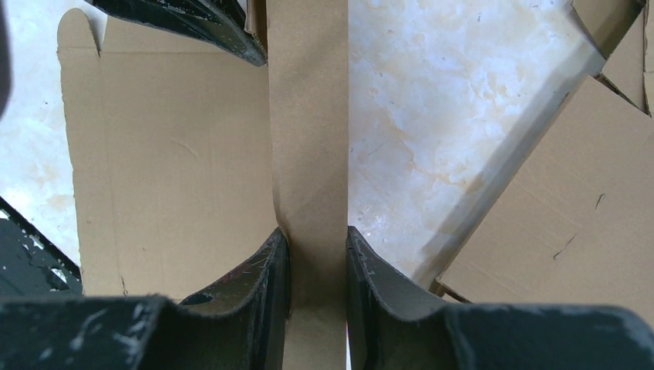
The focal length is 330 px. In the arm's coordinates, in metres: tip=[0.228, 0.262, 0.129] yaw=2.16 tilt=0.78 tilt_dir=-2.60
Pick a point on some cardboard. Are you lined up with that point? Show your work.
Cardboard: at (503, 270)
Spot straight below the gripper: (318, 233)
Gap right in the image ≈ 0.137 m
Gap up in the image ≈ -0.046 m
Image right, in the arm's axes = (cos(yaw), sin(yaw)) = (cos(2.16), sin(2.16)) = (-0.556, 0.831)
Image up, in the arm's axes = (-sin(yaw), cos(yaw)) = (-0.831, -0.556)
Move = gap right × image right + gap up × image up = 0.137 × (-0.556, 0.831) + (-0.046) × (-0.831, -0.556) = (-0.038, 0.139) m
Target = tip + move = (0.228, 0.262) + (-0.038, 0.139) = (0.190, 0.401) m
Distance to move = √((-0.038)² + 0.139²) = 0.144 m
Lined up (within 0.02 m)? 0.144 ≥ 0.02, so no
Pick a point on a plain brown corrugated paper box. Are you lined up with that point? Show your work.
Plain brown corrugated paper box: at (171, 123)
Spot straight below the gripper: (318, 233)
Gap right in the image ≈ -0.106 m
Gap up in the image ≈ 0.059 m
Image right, in the arm's axes = (cos(yaw), sin(yaw)) = (cos(2.16), sin(2.16)) = (-0.556, 0.831)
Image up, in the arm's axes = (-sin(yaw), cos(yaw)) = (-0.831, -0.556)
Move = gap right × image right + gap up × image up = -0.106 × (-0.556, 0.831) + 0.059 × (-0.831, -0.556) = (0.010, -0.121) m
Target = tip + move = (0.228, 0.262) + (0.010, -0.121) = (0.238, 0.141) m
Distance to move = √(0.010² + (-0.121)²) = 0.121 m
Lined up (within 0.02 m)? 0.121 ≥ 0.02, so no
